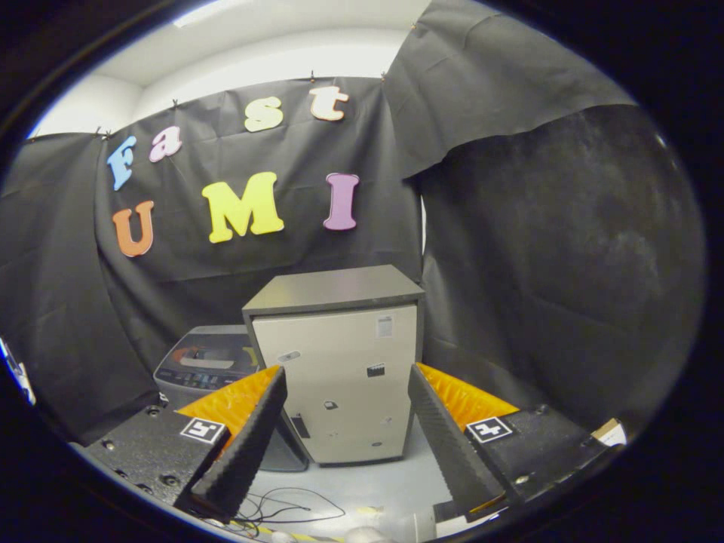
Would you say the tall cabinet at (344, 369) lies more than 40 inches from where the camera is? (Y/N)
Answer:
N.
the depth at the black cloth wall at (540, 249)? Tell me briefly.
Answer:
Looks like 18.1 inches.
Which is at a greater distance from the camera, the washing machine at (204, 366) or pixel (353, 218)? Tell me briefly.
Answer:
My answer is pixel (353, 218).
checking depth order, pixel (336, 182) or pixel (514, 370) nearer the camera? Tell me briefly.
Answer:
Pixel (514, 370), by the look of it.
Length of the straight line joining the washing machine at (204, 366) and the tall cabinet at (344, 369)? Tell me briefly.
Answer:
Close to 18.2 inches.
